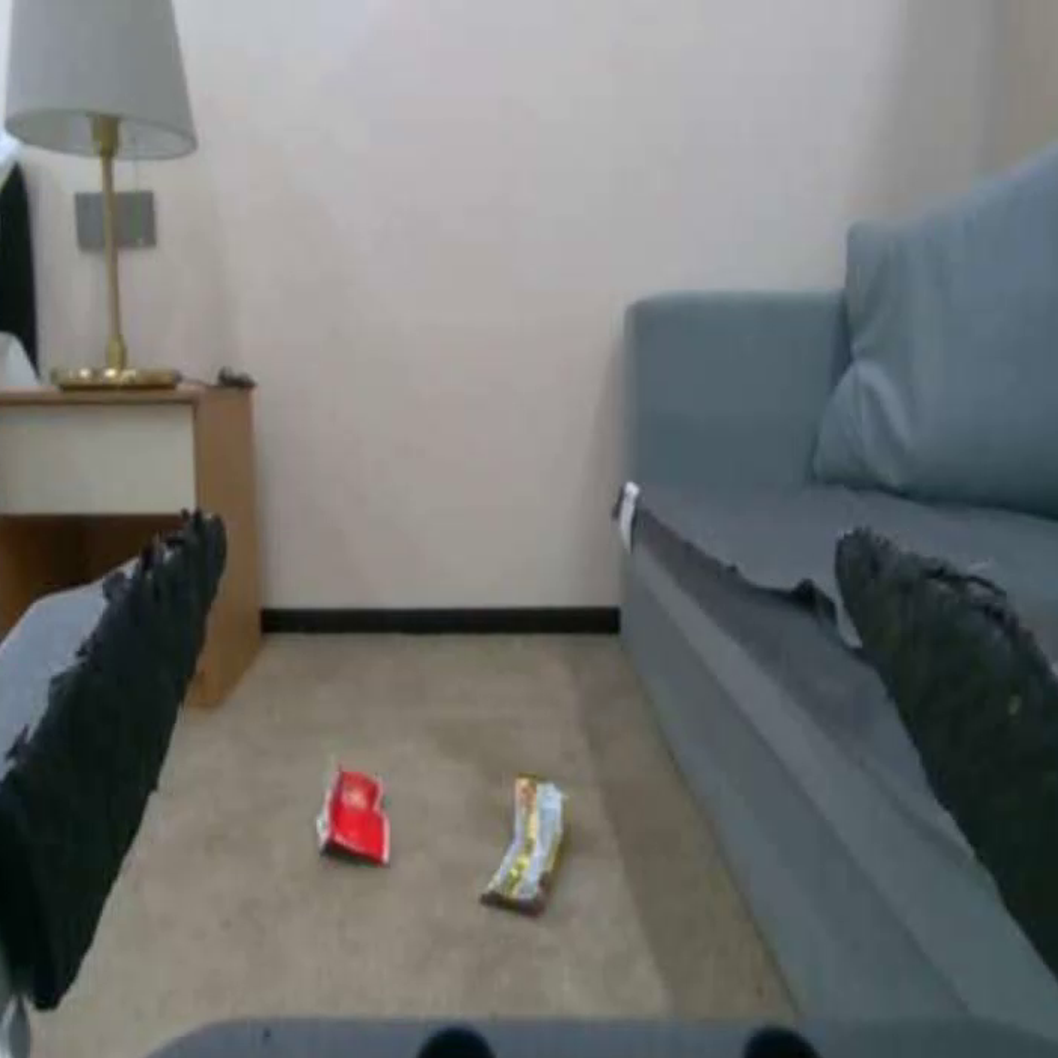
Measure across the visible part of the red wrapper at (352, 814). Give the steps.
Physical span ~ 8.9 cm
Opposite edges: (322, 808), (387, 822)
Apparent span = sqrt((387 - 322)**2 + (822 - 808)**2) = 66 px
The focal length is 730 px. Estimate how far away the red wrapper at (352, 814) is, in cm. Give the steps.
Depth = focal length * physical span / apparent span = 730 * 8.9 / 66 = 98.4 cm
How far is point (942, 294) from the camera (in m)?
1.216
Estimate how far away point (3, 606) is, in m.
1.342
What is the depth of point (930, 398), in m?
1.200
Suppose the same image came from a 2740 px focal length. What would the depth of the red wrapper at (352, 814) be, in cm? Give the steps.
Depth = focal length * physical span / apparent span = 2740 * 8.9 / 66 = 369.5 cm
